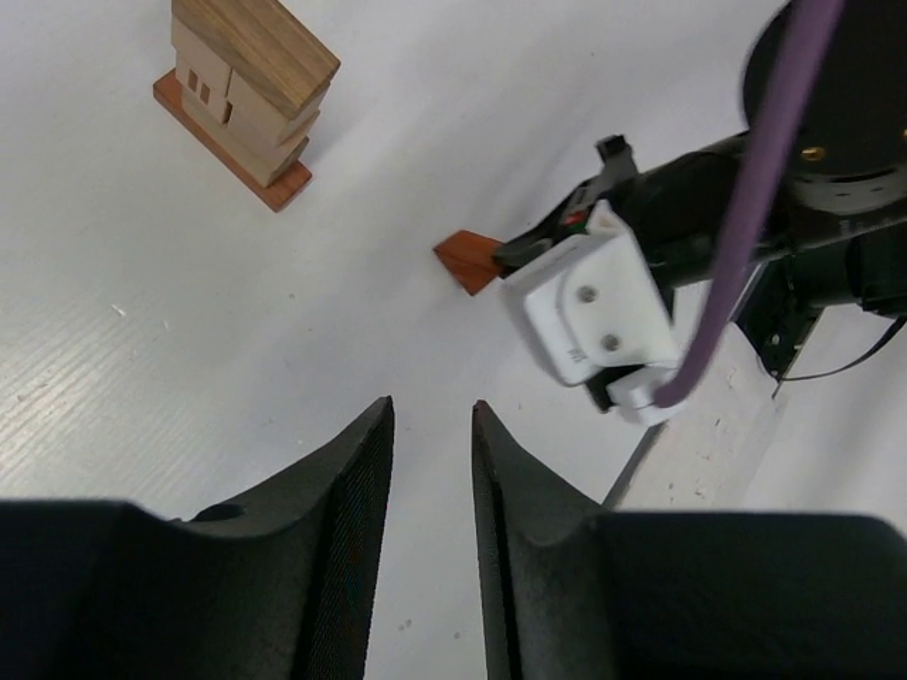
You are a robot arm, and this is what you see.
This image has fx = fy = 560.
The distance separating the tan block at x=213, y=70 from the fingertips is 18.7 cm.
In the photo, the brown wood block at x=468, y=251 is found to the right of the gripper.
Only counting the approach direction, the brown wood block at x=468, y=251 is forward of the fingertip plane by 19.3 cm.
Laterally, the brown top block at x=257, y=36 lies away from the gripper tips by 7.2 cm left.
